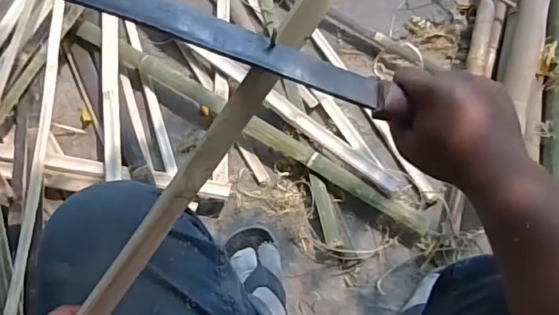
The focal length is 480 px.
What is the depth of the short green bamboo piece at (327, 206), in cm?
81.9
